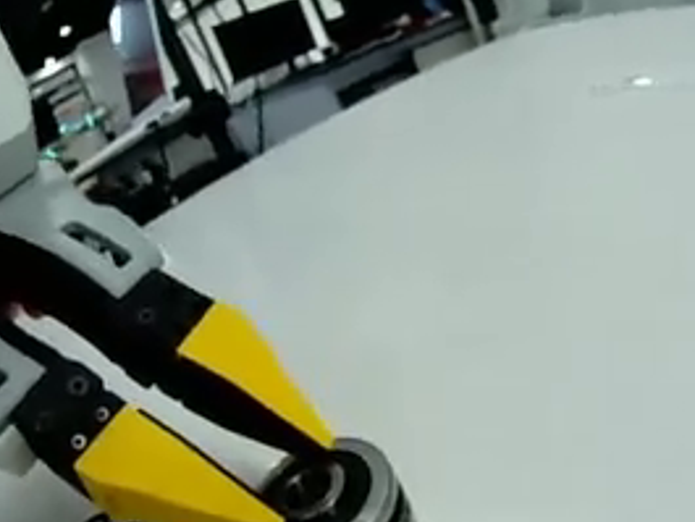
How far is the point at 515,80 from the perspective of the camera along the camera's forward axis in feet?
1.962

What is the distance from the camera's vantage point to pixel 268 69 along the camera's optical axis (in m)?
2.122

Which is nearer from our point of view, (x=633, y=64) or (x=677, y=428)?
(x=677, y=428)

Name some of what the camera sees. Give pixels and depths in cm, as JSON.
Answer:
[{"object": "metal wheel", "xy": [339, 504], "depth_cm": 12.1}]

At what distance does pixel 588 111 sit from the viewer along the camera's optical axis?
0.391 m

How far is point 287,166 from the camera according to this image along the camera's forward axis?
62.5 centimetres

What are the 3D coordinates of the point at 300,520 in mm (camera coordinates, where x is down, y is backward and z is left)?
(61, -120, 11)

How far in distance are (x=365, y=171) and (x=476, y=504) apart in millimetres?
362

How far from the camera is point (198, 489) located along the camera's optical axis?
0.114 metres

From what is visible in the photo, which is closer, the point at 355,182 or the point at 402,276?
the point at 402,276

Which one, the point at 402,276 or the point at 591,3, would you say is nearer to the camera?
the point at 402,276

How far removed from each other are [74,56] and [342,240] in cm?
412.1

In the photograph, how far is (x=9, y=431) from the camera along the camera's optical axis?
0.109m

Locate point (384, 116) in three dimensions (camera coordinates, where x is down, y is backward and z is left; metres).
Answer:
(-0.178, -0.670, -0.044)

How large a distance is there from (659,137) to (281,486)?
29.4 centimetres

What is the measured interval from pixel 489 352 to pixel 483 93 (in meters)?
0.471

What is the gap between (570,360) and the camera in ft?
0.535

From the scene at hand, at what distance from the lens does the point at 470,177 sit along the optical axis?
35.0 centimetres
